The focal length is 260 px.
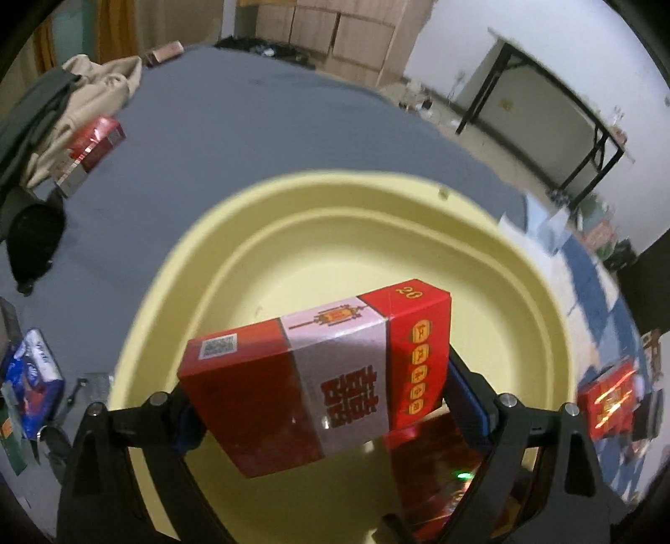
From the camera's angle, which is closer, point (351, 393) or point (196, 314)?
point (351, 393)

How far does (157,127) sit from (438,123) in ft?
5.080

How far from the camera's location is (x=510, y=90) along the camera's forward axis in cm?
107.6

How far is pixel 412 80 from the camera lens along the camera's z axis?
4.705 feet

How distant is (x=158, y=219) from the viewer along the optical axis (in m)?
0.144

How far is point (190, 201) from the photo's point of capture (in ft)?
0.501

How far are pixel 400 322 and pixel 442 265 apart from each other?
0.283 ft

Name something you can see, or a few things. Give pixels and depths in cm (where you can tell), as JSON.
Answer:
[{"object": "yellow basin", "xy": [540, 301], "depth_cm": 13.3}, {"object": "glossy red pack", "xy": [436, 473]}, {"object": "red-and-white pack", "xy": [323, 373], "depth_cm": 7.3}, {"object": "red box", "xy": [94, 147]}, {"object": "blue packet", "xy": [36, 377]}]

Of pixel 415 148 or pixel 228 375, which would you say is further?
pixel 415 148

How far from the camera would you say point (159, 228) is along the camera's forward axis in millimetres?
142

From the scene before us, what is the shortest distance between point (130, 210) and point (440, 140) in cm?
29.0

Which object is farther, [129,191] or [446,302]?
[129,191]

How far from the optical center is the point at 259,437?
0.234ft

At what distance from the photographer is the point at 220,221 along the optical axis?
11.6 cm

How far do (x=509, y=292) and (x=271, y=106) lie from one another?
25.5 cm

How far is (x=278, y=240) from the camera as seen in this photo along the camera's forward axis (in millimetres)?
131

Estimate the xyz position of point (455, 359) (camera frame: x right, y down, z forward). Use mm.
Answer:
(50, 33, 90)

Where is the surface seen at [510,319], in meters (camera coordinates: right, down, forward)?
(0.120, 0.029, 0.141)
